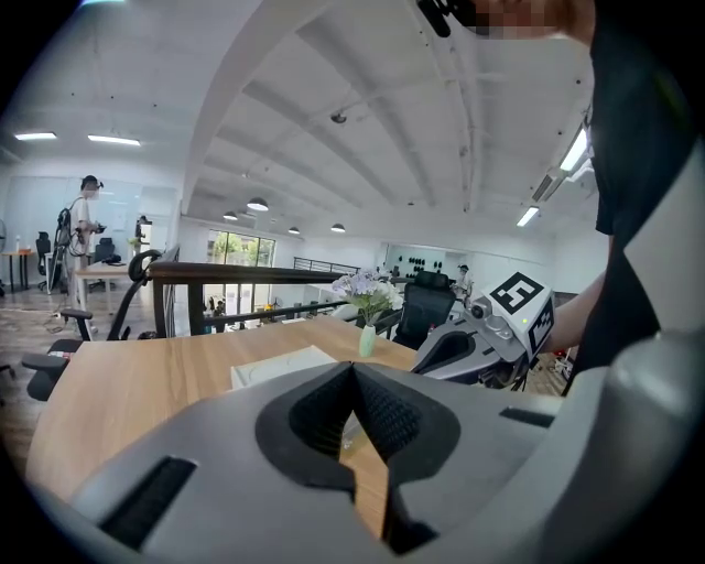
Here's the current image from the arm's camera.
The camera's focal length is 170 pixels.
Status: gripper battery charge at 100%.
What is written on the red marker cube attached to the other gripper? The cube is white, with black square marker patterns.
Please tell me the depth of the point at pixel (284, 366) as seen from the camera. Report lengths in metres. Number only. 0.4
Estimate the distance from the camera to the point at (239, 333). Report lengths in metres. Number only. 0.6
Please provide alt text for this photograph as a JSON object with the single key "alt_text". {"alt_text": "Fisheye view from a gripper over a wooden table in a bright, white-walled workspace, with a second gripper nearby."}
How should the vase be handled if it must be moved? Grip it gently and keep it upright.
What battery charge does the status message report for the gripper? The status message reports a gripper battery charge of 100%.
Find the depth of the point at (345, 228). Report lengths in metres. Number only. 6.3
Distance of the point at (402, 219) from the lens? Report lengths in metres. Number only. 5.7
